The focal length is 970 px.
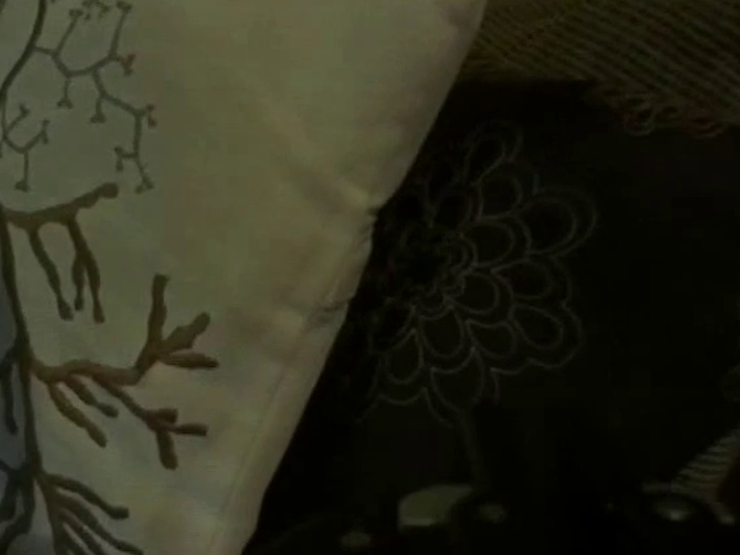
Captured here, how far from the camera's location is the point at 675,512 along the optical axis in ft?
0.41

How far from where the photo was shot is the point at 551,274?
27.5 centimetres

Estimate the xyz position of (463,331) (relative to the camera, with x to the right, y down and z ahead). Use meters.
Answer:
(0.027, 0.016, 0.281)

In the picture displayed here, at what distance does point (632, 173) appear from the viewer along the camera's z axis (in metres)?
0.27

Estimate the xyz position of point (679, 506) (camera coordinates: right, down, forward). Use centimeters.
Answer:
(4.1, 3.1, 12.7)

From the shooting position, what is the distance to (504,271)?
0.920 ft

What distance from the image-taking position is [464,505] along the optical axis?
0.424 ft

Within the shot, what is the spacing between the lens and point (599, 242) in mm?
272

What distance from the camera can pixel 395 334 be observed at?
0.950 ft

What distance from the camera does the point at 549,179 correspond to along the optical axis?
282 mm

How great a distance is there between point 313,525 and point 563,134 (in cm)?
19.1

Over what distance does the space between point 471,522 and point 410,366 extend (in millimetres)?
162

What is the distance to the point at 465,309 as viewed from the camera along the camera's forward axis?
0.925ft

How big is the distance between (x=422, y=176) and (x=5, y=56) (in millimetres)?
125

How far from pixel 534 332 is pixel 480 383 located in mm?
21

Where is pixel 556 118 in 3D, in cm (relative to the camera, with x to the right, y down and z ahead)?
(5.5, -4.6, 29.1)
